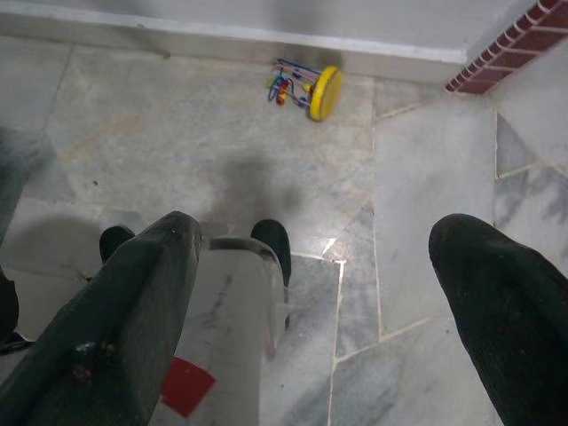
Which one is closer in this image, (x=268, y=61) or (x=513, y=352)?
(x=513, y=352)

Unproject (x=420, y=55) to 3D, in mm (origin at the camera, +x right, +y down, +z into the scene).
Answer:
(204, -234, 544)

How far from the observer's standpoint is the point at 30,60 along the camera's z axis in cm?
65.5

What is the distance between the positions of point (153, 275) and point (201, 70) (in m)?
0.64

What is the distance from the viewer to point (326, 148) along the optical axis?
0.63 meters

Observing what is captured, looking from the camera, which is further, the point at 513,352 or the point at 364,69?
the point at 364,69

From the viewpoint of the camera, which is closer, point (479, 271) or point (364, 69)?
point (479, 271)

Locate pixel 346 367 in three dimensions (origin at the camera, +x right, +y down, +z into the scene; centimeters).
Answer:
(10.5, 27.3, 61.8)

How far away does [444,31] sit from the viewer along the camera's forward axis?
1.602 feet

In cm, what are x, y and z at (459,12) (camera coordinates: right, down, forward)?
(21.6, -24.5, 44.6)

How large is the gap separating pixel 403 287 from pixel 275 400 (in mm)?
296

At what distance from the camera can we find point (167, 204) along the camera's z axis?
2.093 ft

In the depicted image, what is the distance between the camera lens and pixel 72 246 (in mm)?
643

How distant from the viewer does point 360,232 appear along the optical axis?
2.046 ft

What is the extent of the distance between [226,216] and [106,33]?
370 mm

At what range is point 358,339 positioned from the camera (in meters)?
0.62

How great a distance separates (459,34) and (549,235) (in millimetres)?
378

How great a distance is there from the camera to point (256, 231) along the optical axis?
0.61 metres

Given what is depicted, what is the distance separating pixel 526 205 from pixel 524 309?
0.67 meters

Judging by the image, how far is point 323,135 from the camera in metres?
0.63

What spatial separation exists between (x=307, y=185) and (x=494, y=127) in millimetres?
339
